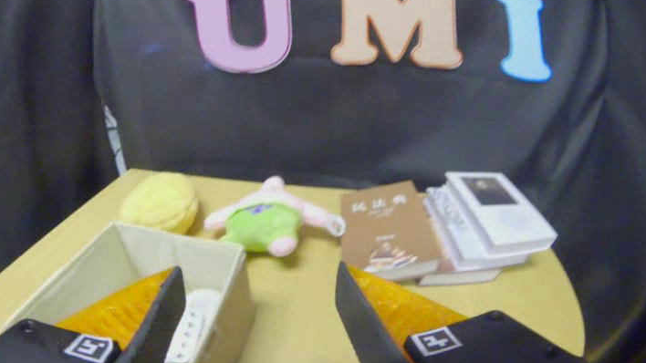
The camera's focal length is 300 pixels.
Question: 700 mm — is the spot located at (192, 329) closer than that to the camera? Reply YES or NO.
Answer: YES.

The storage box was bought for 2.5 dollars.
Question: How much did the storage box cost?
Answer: The storage box cost 2.5 dollars.

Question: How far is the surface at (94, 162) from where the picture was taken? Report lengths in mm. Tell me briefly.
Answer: 784 mm, roughly.

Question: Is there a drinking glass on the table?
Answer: No, there isn't one.

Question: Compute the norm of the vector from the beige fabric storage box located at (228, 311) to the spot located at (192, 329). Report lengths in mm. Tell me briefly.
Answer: ~148 mm

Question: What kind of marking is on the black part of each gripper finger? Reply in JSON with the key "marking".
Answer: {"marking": "a black-and-white square tag"}

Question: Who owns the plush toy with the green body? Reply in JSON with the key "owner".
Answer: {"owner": "can't tell from the photo"}

